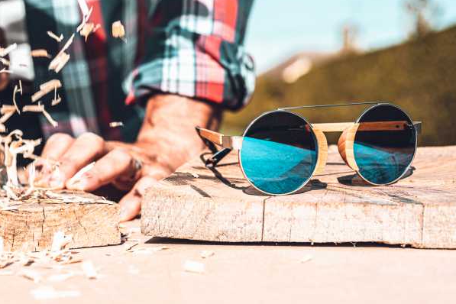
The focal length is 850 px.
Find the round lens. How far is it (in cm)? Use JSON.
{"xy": [278, 153], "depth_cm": 53.3}
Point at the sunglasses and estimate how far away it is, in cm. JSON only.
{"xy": [305, 147], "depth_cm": 53.6}
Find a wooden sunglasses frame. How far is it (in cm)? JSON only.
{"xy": [318, 134], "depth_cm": 54.1}
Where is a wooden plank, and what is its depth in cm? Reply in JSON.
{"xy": [16, 221], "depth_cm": 46.7}
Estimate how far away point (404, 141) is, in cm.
56.2
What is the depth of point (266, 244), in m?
0.478
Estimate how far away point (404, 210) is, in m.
0.461
